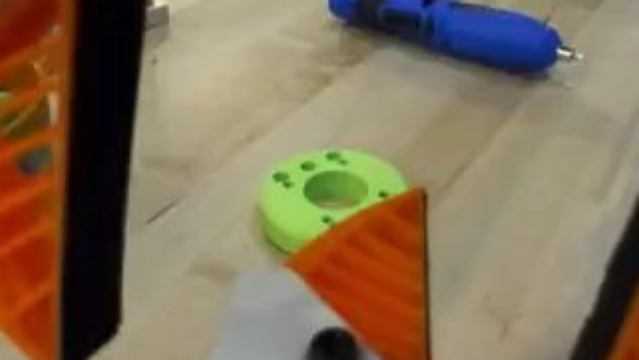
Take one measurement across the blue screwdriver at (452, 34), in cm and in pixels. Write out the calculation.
Actual span: about 4.2 cm
Opposite edges: (448, 53), (460, 3)
Apparent span = sqrt((460 - 448)^2 + (53 - 3)^2) = 51 px
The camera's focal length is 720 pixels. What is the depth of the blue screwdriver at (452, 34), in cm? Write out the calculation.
Distance = focal length * actual span / apparent span = 720 * 4.2 / 51 = 59.3 cm
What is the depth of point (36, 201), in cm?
14.5
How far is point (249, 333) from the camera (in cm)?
11.6
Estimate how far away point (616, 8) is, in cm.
72.6
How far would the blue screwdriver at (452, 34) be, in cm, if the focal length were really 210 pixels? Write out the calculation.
Distance = focal length * actual span / apparent span = 210 * 4.2 / 51 = 17.3 cm
